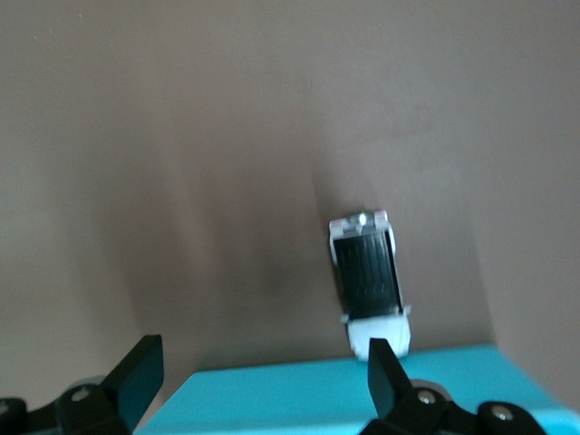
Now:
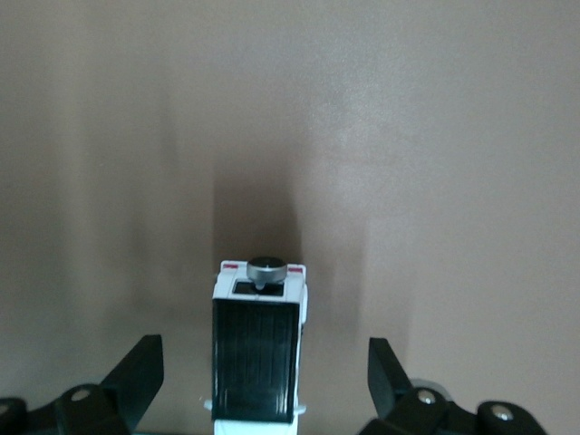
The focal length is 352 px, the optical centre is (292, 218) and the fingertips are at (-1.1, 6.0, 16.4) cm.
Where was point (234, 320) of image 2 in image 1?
[348, 251]
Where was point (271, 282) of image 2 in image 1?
[366, 224]
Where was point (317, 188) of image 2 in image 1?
[380, 160]
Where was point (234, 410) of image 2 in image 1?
[361, 311]
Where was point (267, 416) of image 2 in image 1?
[385, 307]
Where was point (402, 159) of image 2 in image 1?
[435, 123]
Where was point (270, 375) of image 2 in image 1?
[380, 282]
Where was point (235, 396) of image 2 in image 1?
[360, 302]
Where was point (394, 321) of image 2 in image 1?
[462, 238]
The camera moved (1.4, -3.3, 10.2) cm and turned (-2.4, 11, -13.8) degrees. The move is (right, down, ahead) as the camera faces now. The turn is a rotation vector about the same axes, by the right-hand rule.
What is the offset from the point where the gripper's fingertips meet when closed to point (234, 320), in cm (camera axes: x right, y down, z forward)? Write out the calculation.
In image 1: (348, 251)
Lens distortion: small
Corrected for the turn = (348, 251) rotated by (2.4, -11, 13.8) degrees = (273, 240)
Disparity in y = 240 - 320 = -80 px
Pixels from centre = 240 - 218 = 22 px
Depth = (focal length * move down - pixels from centre * move ahead) / disparity = (352 * (-3.3) - 22 * 10.2) / (-80) = (-1161.6 - 224.4) / (-80) = -1386 / (-80) = 17.3 cm
Right of the camera = (x - centre x) * depth / focal length = (234 - 292) * 17.3 / 352 = -2.9 cm
Down from the camera = (y - centre y) * depth / focal length = (320 - 218) * 17.3 / 352 = 5.0 cm
Offset = (right, down, depth) - fingertips = (-2.9, 5.0, 17.3) - (-1.1, 6.0, 16.4) = (-1.8, -1.0, 0.9) cm
Between the fingers? maybe
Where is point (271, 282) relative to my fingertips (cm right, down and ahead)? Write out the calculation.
In image 1: (366, 224)
Lens distortion: small
Corrected for the turn = (366, 224) rotated by (2.4, -11, 13.8) degrees = (296, 218)
Disparity in y = 218 - 282 = -64 px
Pixels from centre = 218 - 218 = 0 px
Depth = (focal length * move down - pixels from centre * move ahead) / disparity = (352 * (-3.3) - 0 * 10.2) / (-64) = (-1161.6 - 0) / (-64) = -1161.6 / (-64) = 18.1 cm
Right of the camera = (x - centre x) * depth / focal length = (271 - 292) * 18.1 / 352 = -1.1 cm
Down from the camera = (y - centre y) * depth / focal length = (282 - 218) * 18.1 / 352 = 3.3 cm
Offset = (right, down, depth) - fingertips = (-1.1, 3.3, 18.1) - (-1.1, 6.0, 16.4) = (0.0, -2.7, 1.7) cm
Between the fingers? no
